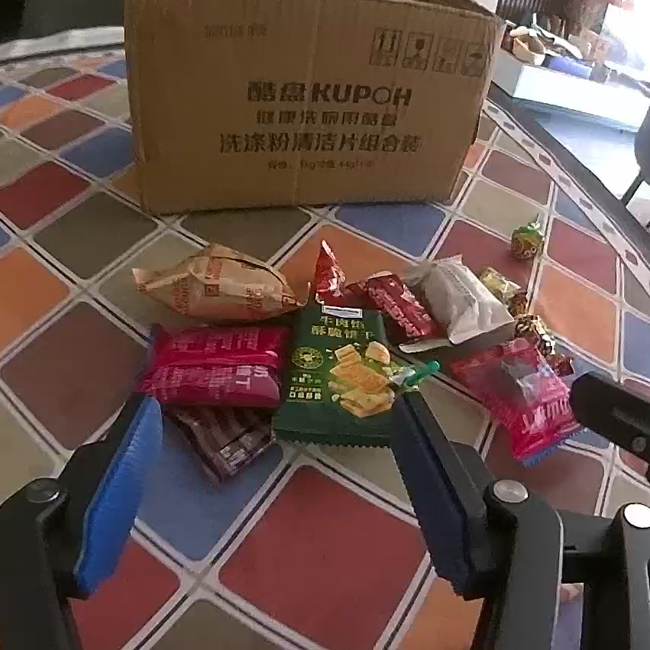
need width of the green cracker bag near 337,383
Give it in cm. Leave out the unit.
4.2
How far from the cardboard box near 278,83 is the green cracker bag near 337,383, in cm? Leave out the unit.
16.6
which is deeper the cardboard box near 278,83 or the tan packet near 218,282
cardboard box
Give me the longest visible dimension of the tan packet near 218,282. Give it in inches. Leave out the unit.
2.8
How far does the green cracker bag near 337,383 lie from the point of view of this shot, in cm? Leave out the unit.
18.5
